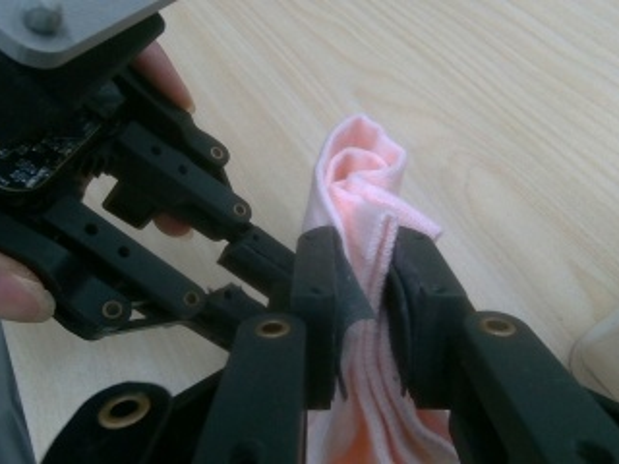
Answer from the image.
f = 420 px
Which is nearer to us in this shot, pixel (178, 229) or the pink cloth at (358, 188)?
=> The pink cloth at (358, 188)
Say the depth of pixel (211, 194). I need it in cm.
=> 14.4 centimetres
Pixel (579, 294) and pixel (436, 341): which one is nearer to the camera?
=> Pixel (436, 341)
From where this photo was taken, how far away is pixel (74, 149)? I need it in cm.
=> 11.5 centimetres
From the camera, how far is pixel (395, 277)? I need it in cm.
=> 8.7 centimetres
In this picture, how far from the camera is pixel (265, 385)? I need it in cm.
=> 5.6 centimetres
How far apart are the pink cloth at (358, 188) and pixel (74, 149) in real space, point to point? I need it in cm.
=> 7.7 centimetres
